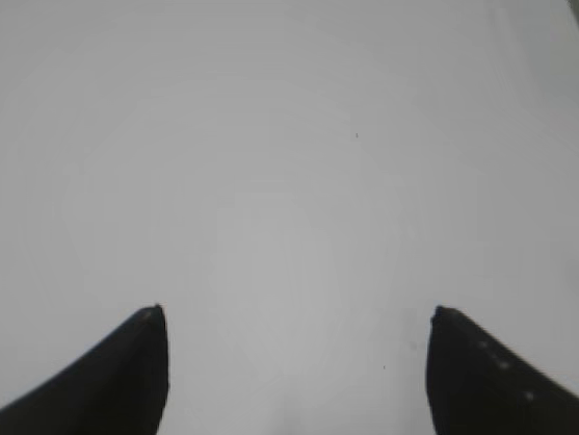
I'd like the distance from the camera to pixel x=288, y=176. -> Around 368 mm
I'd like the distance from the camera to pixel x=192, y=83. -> Around 406 mm
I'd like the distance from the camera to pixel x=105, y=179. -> Around 373 mm
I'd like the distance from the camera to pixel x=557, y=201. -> Around 355 mm
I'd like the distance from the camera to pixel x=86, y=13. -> Around 440 mm
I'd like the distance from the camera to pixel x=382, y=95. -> Around 395 mm
